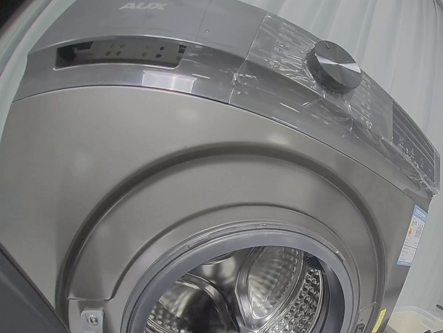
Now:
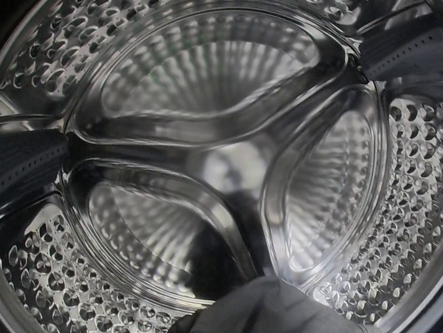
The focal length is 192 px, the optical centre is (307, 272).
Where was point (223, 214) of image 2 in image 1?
[214, 290]
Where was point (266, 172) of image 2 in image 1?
[239, 268]
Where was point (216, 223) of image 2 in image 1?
[208, 292]
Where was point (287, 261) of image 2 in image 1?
[251, 313]
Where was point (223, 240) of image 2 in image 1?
[212, 299]
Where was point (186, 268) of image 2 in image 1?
[189, 319]
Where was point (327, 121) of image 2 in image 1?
hidden
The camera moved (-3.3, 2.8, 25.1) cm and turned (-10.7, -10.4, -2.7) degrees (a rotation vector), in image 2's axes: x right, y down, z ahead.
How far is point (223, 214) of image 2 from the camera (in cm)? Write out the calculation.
Same point in image 1: (214, 290)
Lens distortion: too large to triangulate
Estimated depth ≈ 25.0 cm
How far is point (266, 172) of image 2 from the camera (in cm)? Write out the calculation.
Same point in image 1: (239, 268)
Lens distortion: too large to triangulate
Estimated depth ≈ 23.6 cm
